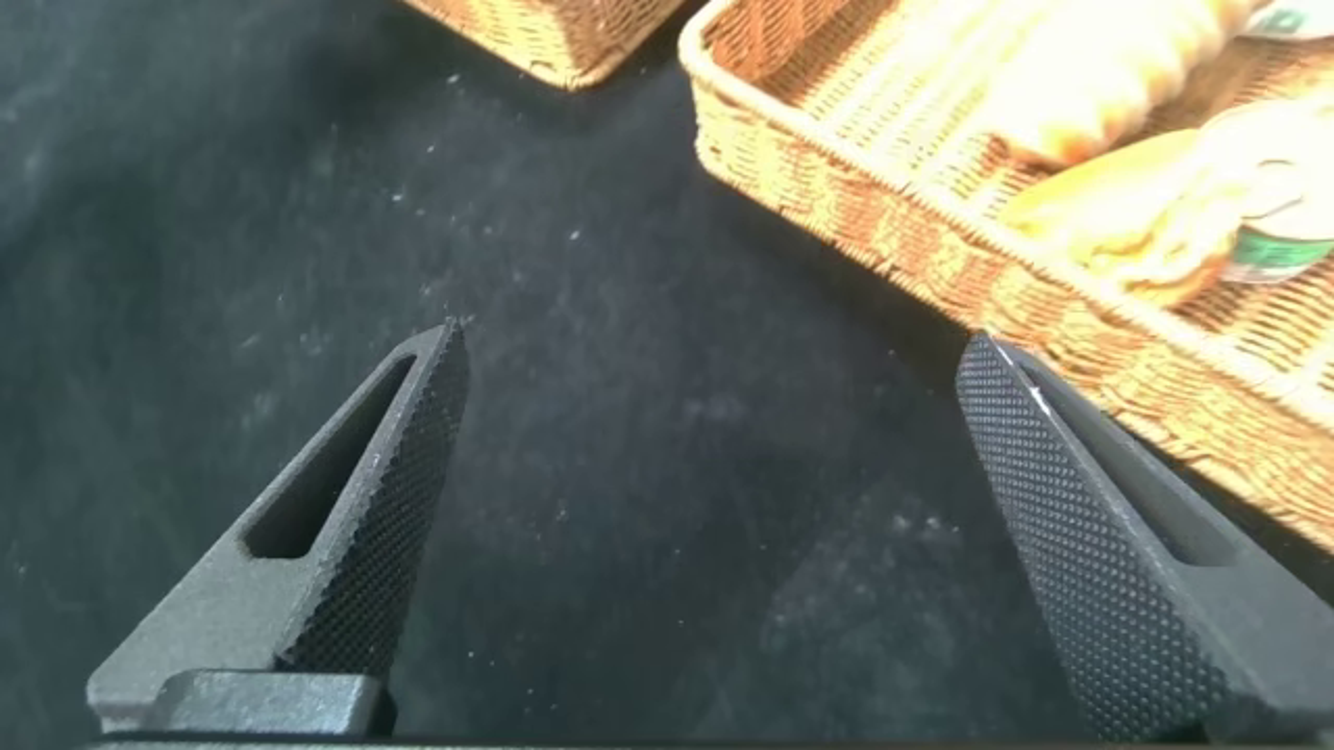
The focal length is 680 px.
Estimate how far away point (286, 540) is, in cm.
8.3
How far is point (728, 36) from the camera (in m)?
0.324
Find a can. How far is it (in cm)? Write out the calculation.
Position in the image: (1272, 136)
Edges: (1268, 103), (1268, 282)
Apparent size = 282 − 103 = 179 px
Physical size ≈ 6.9 cm
Depth = focal length × physical size / apparent size = 680 × 6.9 / 179 = 26.2 cm
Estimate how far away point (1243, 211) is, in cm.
22.5
